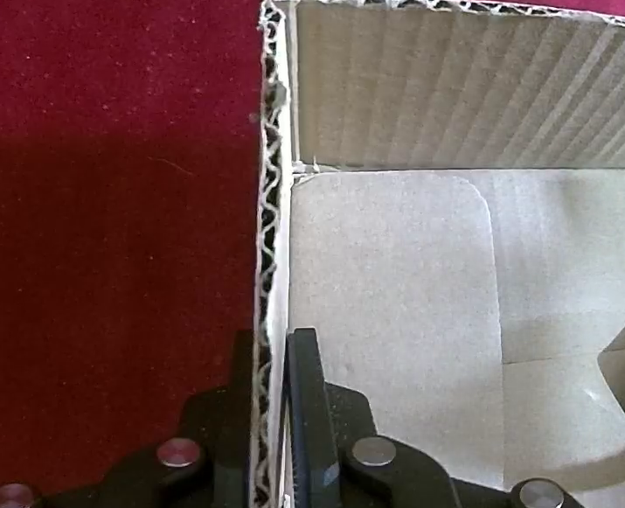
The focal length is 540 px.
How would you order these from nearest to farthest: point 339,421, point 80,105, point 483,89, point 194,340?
point 339,421, point 483,89, point 194,340, point 80,105

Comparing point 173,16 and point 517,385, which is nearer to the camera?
point 517,385

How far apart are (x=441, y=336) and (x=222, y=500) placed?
0.08 m

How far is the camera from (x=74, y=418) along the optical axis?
5.01 inches

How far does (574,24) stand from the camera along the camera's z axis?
91 millimetres

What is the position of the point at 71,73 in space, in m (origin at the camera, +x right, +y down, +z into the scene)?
(-0.080, -0.059, 0.158)

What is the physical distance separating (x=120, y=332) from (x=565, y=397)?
120 mm

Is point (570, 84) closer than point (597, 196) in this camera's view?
Yes

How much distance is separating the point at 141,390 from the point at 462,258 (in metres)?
0.09

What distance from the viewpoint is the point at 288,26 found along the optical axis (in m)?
0.09

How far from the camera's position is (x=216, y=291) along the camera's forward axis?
13.8 centimetres

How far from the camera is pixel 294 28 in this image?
93 millimetres

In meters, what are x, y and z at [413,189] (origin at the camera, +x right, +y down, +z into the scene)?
(0.028, -0.018, 0.146)

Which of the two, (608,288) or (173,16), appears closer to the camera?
(608,288)

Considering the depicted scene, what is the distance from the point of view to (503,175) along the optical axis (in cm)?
14.8

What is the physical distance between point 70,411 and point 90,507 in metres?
0.07

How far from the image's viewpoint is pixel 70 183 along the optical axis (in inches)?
5.77

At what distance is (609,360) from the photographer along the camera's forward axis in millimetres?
134

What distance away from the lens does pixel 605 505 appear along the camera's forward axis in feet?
0.40

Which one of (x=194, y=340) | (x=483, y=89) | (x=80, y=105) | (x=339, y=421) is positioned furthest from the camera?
(x=80, y=105)

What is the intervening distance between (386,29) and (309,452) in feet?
0.25

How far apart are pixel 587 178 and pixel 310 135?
3.43 inches

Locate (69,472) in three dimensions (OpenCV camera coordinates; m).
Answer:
(-0.062, 0.059, 0.123)
